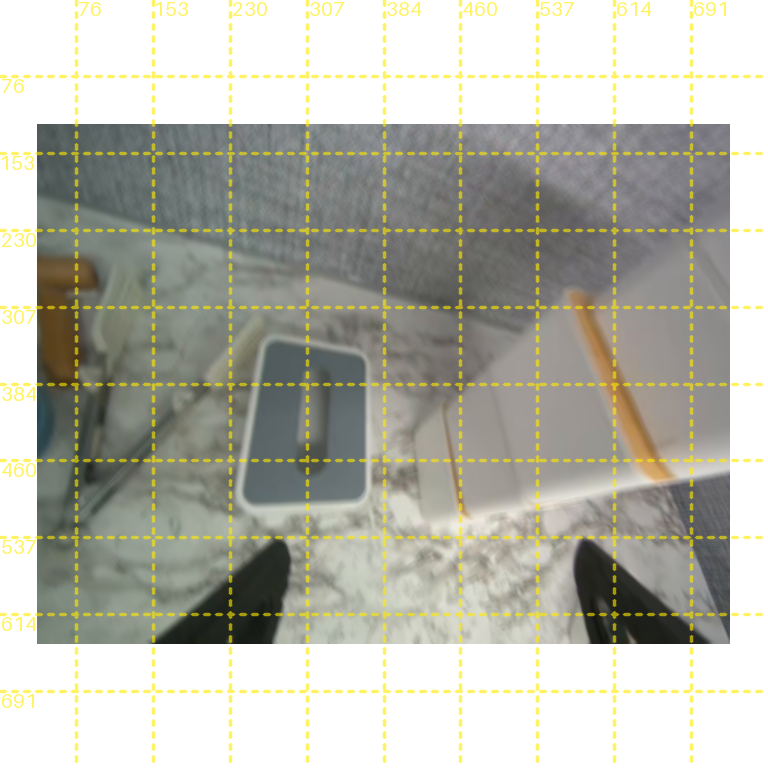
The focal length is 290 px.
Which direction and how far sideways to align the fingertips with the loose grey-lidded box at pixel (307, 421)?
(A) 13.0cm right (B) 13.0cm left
(B) 13.0cm left

